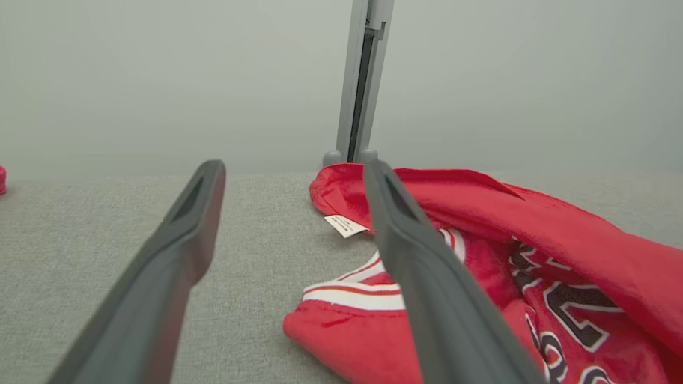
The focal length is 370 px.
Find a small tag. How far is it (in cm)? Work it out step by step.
Location: (347, 228)
Endpoints: (324, 217), (356, 233)
Span in pixels = sqrt((356 - 324)**2 + (233 - 217)**2) = 36 px
Physical span ~ 2.9 cm
Distance = focal length * physical span / span in pixels = 370 * 2.9 / 36 = 29.8 cm
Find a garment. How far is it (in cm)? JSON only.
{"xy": [637, 318], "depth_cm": 18.5}
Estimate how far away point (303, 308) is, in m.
0.223
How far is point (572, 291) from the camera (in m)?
0.225
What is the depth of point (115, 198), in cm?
36.5
